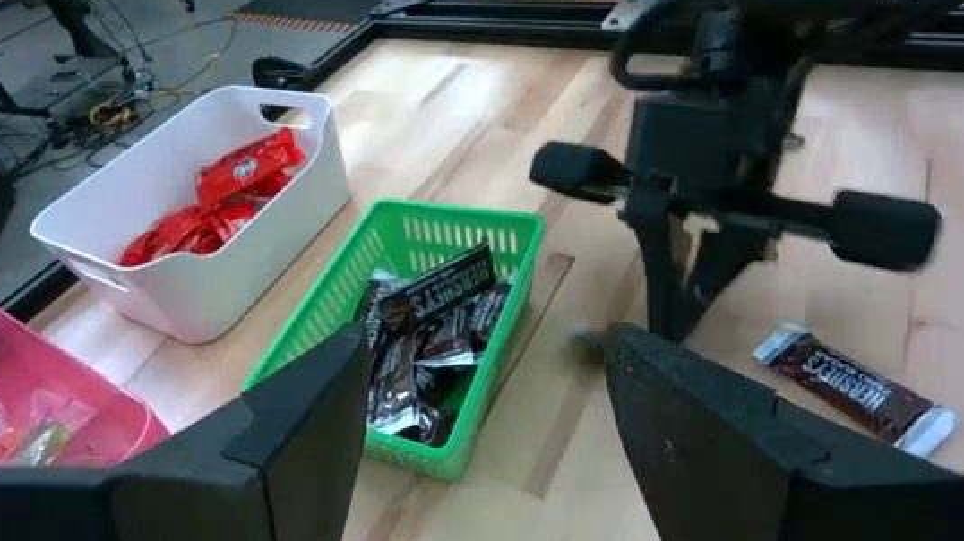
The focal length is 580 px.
Query: Verify: TCP axis passes within 0.04 m of the green basket at (409, 233). True or false?
Result: False
Query: How far away along the pointing direction is the green basket at (409, 233) from the gripper fingertips in metres?
Result: 0.256
Query: The white bin at (187, 294) within 0.2 m of the fingers' ends? True or false?
Result: False
